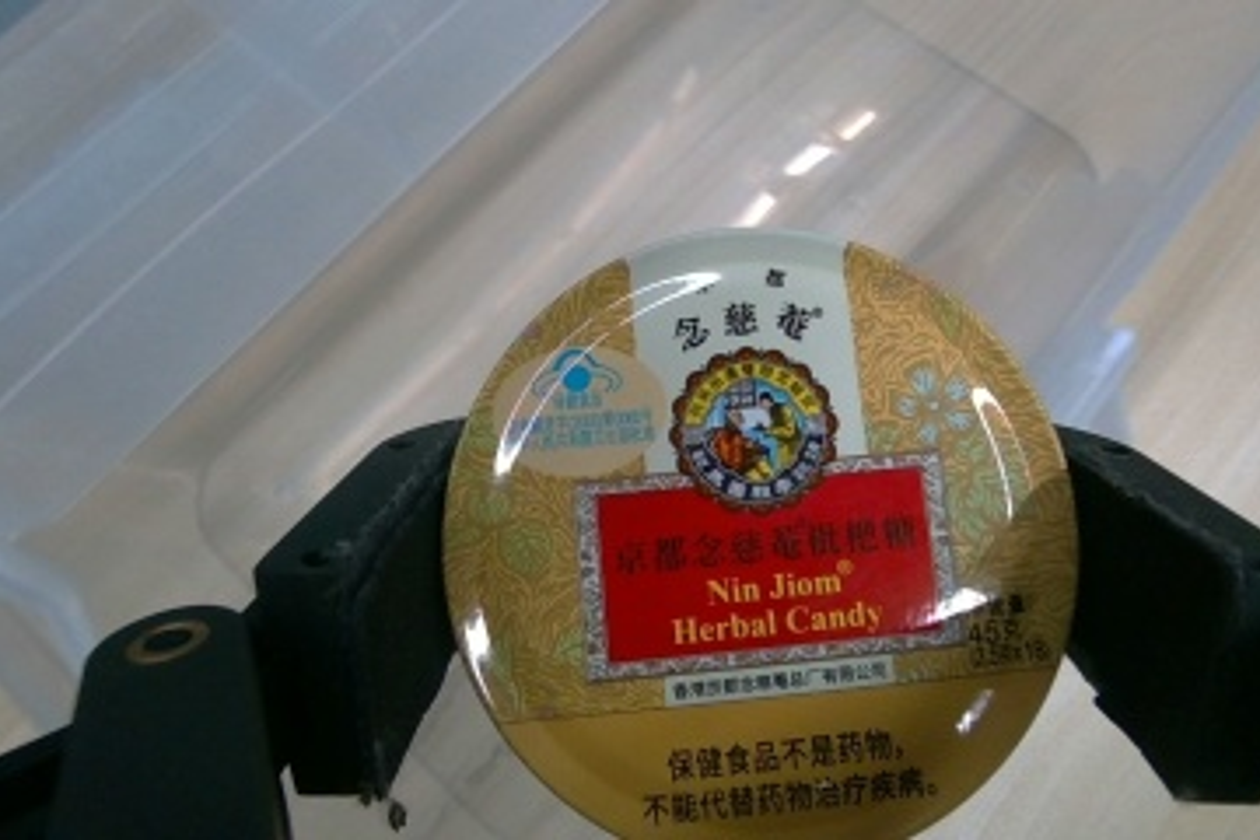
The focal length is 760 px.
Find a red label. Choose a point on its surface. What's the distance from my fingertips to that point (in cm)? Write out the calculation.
Where the fingertips would meet: pixel (744, 470), depth ~ 11.4 cm
Red label: pixel (726, 582), depth ~ 7.9 cm
Ahead = object depth - fingertip depth = 7.9 - 11.4 = -3.5 cm
Right of the fingertips ~ -0.5 cm
Down from the fingertips ~ 0.9 cm
Total distance = sqrt(ahead**2 + right**2 + down**2) = sqrt((-3.5)**2 + (-0.5)**2 + 0.9**2) = 3.6 cm
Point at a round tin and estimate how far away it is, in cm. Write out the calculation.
Location: (757, 547)
Edges: (446, 533), (1072, 533)
Size in the image = 1072 - 446 = 626 px
Physical size ~ 6.7 cm
Distance from the camera = focal length * physical size / size in the image = 760 * 6.7 / 626 = 8.1 cm
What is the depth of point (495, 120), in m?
0.284
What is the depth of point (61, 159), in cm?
28.2
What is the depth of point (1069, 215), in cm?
27.2
